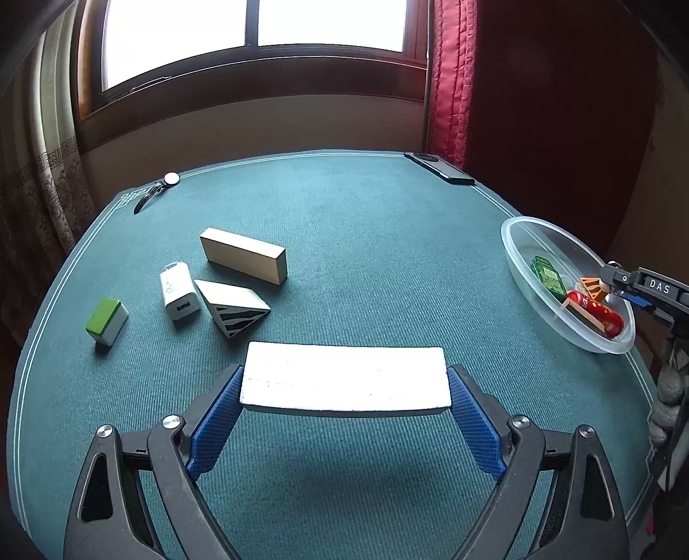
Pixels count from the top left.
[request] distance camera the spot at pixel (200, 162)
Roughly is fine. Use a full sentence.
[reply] The distance between the lens and the spot at pixel (200, 162) is 56 centimetres.
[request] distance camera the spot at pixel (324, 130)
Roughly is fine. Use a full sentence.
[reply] The distance between the lens and the spot at pixel (324, 130) is 61 centimetres.
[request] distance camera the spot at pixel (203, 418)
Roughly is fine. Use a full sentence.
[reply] The distance between the lens and the spot at pixel (203, 418) is 7 centimetres.
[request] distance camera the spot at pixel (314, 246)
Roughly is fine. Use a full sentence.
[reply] The distance between the lens and the spot at pixel (314, 246) is 26 centimetres.
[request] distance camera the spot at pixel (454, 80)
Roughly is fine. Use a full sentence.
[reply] The distance between the lens and the spot at pixel (454, 80) is 42 centimetres.
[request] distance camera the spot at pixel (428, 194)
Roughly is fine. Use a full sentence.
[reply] The distance between the lens and the spot at pixel (428, 194) is 38 centimetres.
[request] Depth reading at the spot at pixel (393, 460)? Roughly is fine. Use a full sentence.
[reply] The camera sees the spot at pixel (393, 460) at a depth of 13 centimetres.
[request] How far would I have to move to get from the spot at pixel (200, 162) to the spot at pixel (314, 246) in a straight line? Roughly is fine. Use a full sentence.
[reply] The Euclidean distance from the spot at pixel (200, 162) to the spot at pixel (314, 246) measures 55 centimetres.
